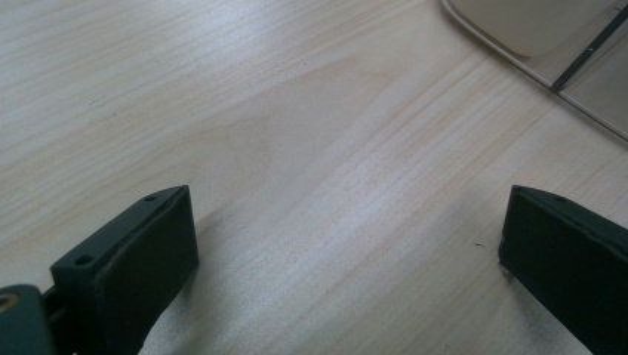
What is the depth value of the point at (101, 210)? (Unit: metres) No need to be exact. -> around 0.11 metres
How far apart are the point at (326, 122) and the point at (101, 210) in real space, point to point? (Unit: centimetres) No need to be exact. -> around 9 centimetres
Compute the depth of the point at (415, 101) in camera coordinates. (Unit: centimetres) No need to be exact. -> around 13 centimetres
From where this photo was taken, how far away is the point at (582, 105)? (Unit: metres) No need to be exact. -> around 0.13 metres
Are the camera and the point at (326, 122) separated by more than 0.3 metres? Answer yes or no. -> no
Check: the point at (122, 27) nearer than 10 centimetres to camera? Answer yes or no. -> no
